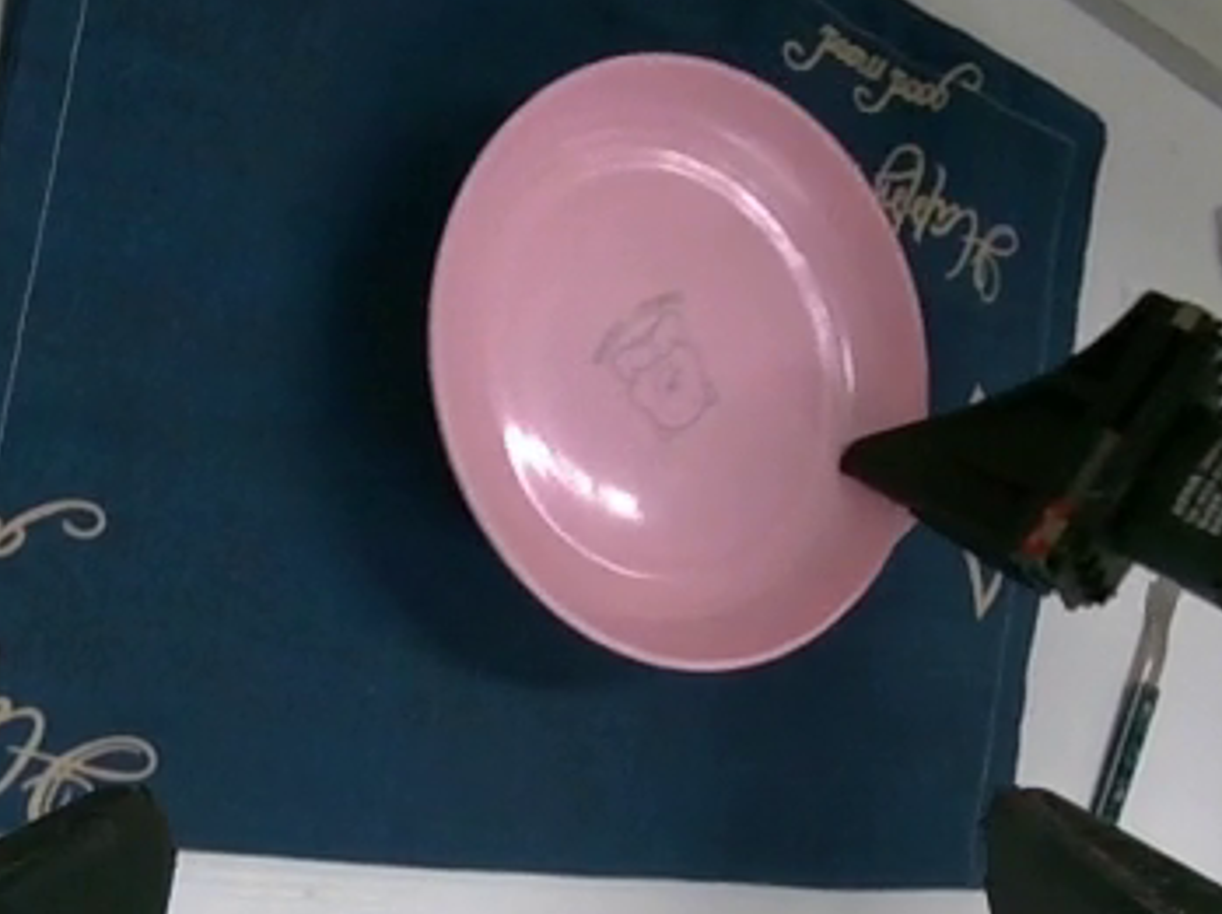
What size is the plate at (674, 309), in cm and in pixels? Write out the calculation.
Actual span ≈ 21.2 cm
Edges: (679, 57), (679, 667)
Span in the image = 667 - 57 = 610 px
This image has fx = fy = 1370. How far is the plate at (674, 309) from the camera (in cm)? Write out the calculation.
Distance from the camera = focal length · actual span / span in the image = 1370 · 21.2 / 610 = 47.6 cm
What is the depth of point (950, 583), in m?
0.597
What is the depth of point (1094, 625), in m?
0.661
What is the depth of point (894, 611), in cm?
57.7
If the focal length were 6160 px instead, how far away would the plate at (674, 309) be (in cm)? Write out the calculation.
Distance from the camera = focal length · actual span / span in the image = 6160 · 21.2 / 610 = 214.1 cm
